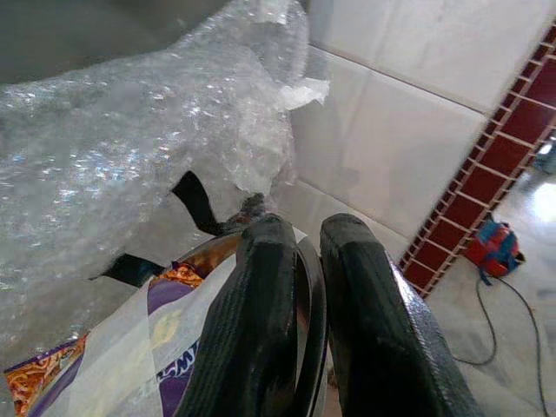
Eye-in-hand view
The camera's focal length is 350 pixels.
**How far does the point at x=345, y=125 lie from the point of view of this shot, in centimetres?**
I'd say 56 centimetres.

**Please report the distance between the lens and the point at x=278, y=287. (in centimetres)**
It's about 6 centimetres away.

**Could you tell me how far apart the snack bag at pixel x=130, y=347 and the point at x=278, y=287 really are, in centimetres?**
They're about 11 centimetres apart.

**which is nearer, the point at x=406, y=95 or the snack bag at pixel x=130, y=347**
The snack bag at pixel x=130, y=347 sits closer.

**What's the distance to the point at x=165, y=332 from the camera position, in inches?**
The camera is 5 inches from the point at x=165, y=332.

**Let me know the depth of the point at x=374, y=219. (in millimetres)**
Its depth is about 609 millimetres.

